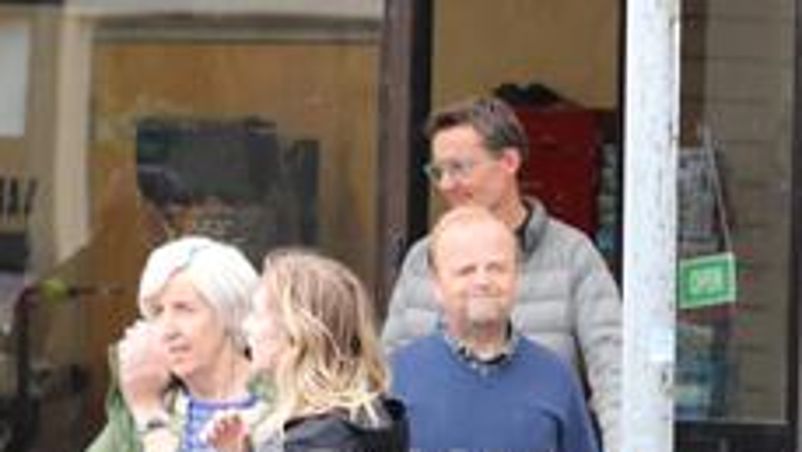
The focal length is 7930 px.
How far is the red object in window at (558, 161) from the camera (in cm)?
2412.5
